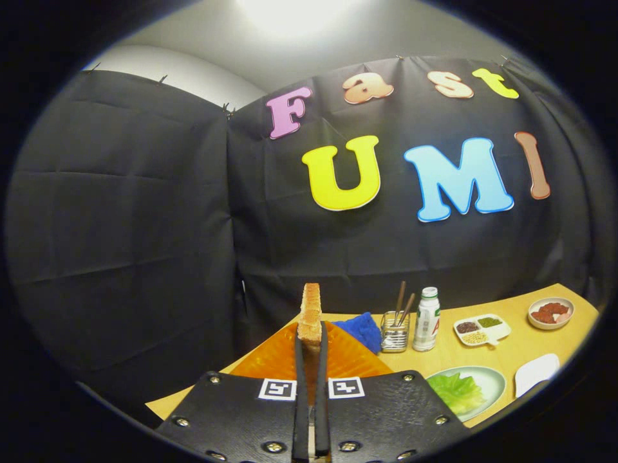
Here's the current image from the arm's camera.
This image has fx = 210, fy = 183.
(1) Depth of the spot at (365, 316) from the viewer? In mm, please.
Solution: about 541 mm
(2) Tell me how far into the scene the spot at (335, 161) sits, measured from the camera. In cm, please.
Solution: about 77.9 cm
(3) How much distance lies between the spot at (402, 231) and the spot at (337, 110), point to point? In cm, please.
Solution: about 64.6 cm
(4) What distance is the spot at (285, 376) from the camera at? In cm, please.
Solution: about 7.1 cm
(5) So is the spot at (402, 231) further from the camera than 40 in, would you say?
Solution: nope
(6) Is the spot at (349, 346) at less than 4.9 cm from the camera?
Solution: nope
